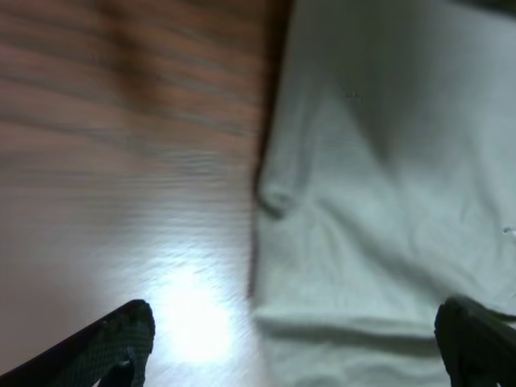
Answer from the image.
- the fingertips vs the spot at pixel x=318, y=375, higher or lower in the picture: Higher
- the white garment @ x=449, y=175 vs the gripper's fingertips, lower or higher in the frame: Higher
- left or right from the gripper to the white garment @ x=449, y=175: Right
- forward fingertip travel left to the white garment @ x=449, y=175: 4.6 in
